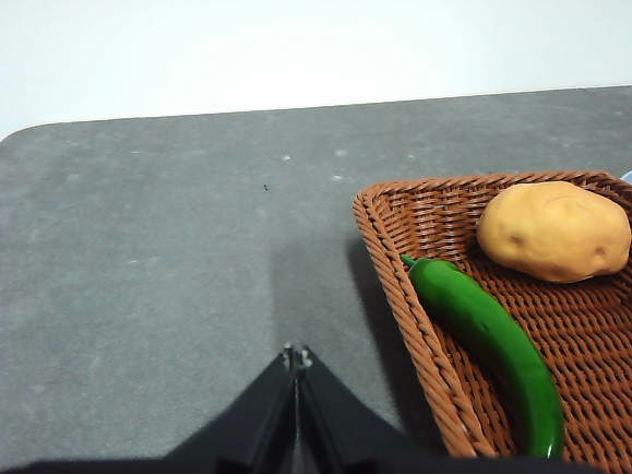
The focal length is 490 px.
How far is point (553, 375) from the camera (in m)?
0.261
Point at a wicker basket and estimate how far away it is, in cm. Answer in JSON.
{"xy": [583, 322], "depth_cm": 29.6}
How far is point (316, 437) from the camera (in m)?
0.095
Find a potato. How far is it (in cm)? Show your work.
Pixel: (556, 232)
Opposite edges: (539, 278), (573, 184)
Apparent size = sqrt((573 - 539)**2 + (278 - 184)**2) = 100 px
Real size ~ 6.4 cm
Depth = focal length * real size / apparent size = 490 * 6.4 / 100 = 31.4 cm
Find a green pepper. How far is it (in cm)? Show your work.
Pixel: (454, 299)
Opposite edges: (433, 260), (562, 447)
Apparent size = sqrt((562 - 433)**2 + (447 - 260)**2) = 227 px
Real size ~ 12.4 cm
Depth = focal length * real size / apparent size = 490 * 12.4 / 227 = 26.8 cm
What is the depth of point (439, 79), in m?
0.735
